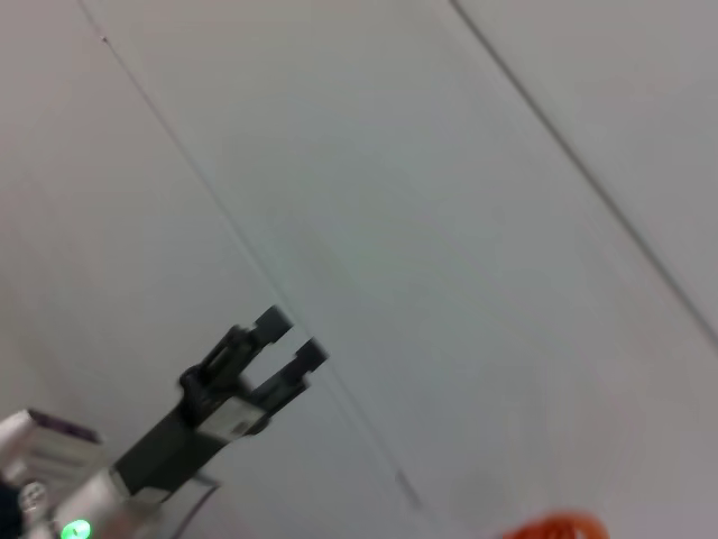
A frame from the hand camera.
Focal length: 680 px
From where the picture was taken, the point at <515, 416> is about 0.515m away.
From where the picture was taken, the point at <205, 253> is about 0.621m away.
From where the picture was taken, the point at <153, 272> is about 0.646m away.
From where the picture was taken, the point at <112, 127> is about 0.659m away.
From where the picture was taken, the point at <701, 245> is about 0.457m away.
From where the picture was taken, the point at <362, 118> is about 0.551m away.
